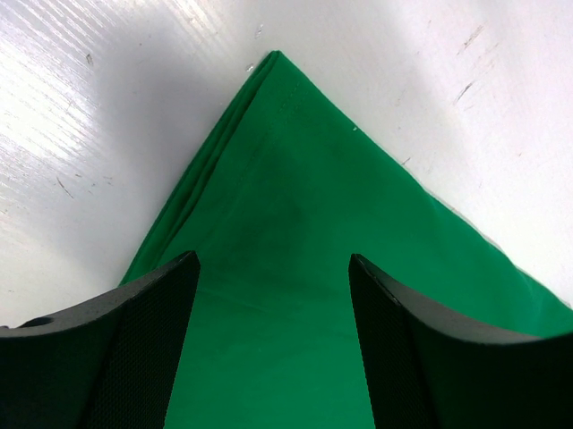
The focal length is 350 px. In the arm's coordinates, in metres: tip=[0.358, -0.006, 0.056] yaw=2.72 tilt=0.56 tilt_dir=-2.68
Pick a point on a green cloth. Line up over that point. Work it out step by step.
Green cloth: at (287, 191)
Where the gripper would land: (242, 213)
Gap right in the image ≈ 0.026 m
Gap up in the image ≈ 0.008 m
Image right, in the arm's axes = (cos(yaw), sin(yaw)) = (cos(2.72), sin(2.72)) = (-0.912, 0.409)
Image up, in the arm's axes = (-sin(yaw), cos(yaw)) = (-0.409, -0.912)
Move = gap right × image right + gap up × image up = 0.026 × (-0.912, 0.409) + 0.008 × (-0.409, -0.912) = (-0.027, 0.003) m
Target = tip + move = (0.358, -0.006) + (-0.027, 0.003) = (0.331, -0.003) m
Length of the move = √((-0.027)² + 0.003²) = 0.027 m
Already lined up (within 0.02 m)? 0.027 ≥ 0.02, so no
